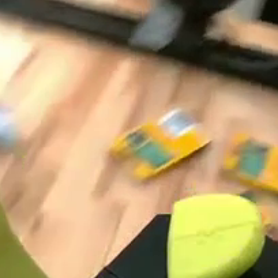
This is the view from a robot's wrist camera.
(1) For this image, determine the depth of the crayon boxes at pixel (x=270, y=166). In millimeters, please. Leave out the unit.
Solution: 551
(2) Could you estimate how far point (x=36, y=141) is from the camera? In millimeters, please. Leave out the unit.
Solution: 553
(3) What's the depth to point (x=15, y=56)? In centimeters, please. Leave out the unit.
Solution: 65.7
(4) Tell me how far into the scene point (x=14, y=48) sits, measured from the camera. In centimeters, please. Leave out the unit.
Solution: 66.9
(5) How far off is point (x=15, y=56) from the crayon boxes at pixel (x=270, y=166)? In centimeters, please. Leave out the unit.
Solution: 39.4
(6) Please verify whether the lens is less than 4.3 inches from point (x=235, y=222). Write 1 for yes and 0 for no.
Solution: 1
